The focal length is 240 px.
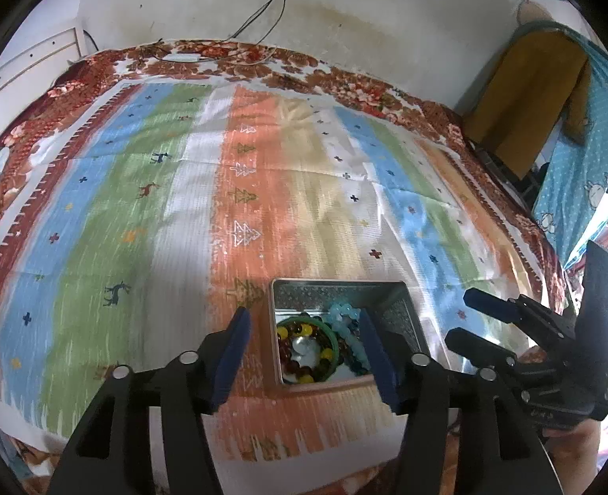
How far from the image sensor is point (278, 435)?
166mm

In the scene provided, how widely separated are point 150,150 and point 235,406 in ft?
1.299

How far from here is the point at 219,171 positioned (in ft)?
1.155

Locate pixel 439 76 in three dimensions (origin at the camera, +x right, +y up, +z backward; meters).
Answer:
(0.722, 0.924, -0.913)

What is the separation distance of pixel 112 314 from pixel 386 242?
0.380 m

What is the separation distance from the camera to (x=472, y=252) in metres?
0.459

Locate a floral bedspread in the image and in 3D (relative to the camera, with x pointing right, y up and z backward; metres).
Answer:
[340, 76], at (0.154, 0.724, -0.836)

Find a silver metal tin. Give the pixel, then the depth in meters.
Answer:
[340,286], 0.225 meters

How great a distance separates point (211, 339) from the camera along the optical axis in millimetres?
87

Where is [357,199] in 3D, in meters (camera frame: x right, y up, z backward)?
(0.094, 0.084, -0.413)

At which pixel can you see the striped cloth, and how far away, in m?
(261, 170), 0.383 m

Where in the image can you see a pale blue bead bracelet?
[344,320]

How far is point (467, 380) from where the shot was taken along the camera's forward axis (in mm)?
60

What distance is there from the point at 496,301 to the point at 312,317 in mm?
177

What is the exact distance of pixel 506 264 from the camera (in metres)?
0.491

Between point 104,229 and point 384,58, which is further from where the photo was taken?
point 384,58

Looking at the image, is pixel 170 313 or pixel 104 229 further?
pixel 104 229

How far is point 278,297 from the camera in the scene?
22.0cm

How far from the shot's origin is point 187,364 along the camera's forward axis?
0.230 feet

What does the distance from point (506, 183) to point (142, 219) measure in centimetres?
143.1
